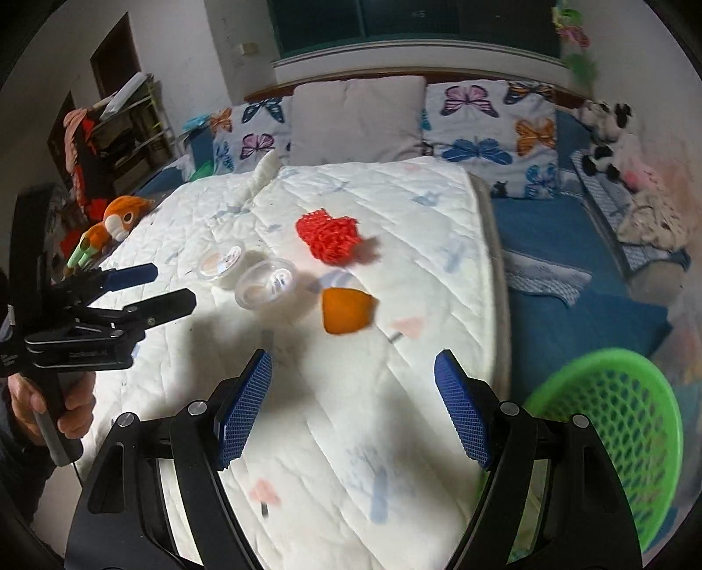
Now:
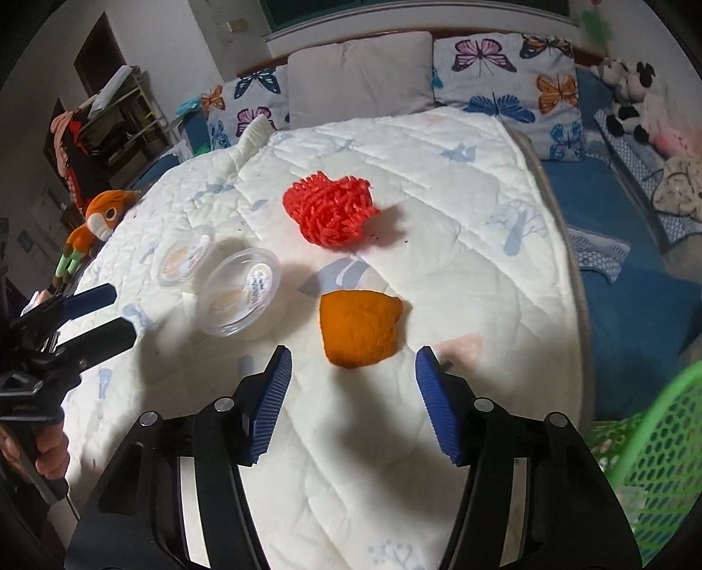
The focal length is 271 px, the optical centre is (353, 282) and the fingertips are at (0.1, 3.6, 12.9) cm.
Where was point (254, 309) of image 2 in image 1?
[278, 296]
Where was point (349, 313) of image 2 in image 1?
[340, 303]
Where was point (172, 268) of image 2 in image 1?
[210, 267]
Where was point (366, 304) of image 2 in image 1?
[350, 298]
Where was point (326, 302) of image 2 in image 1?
[325, 295]
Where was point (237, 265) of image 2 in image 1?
[262, 269]
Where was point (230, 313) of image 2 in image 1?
[260, 299]
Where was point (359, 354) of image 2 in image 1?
[345, 327]
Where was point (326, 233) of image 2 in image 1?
[327, 252]
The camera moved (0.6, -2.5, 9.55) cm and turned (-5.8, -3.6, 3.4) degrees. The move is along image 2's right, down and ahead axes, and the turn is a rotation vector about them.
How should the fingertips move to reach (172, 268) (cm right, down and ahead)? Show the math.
Match in image 1: (210, 267)
Lens distortion: too large to triangulate
Depth ≈ 19.9 cm
Right of the camera ≈ -15.8 cm
Down from the camera ≈ -1.3 cm
From the fingertips = (right, down, depth) - fingertips = (-15.8, -1.3, 19.9) - (0.1, 3.6, 12.9) = (-15.9, -4.9, 7.0) cm
Is that point where the fingertips would close? no
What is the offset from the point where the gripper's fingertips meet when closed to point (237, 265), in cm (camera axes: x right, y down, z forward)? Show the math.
Match in image 1: (262, 269)
Lens distortion: too large to triangulate
Depth ≈ 16.7 cm
Right of the camera ≈ -7.6 cm
Down from the camera ≈ -1.2 cm
From the fingertips = (right, down, depth) - fingertips = (-7.6, -1.2, 16.7) - (0.1, 3.6, 12.9) = (-7.7, -4.8, 3.8) cm
Is that point where the fingertips would close? no
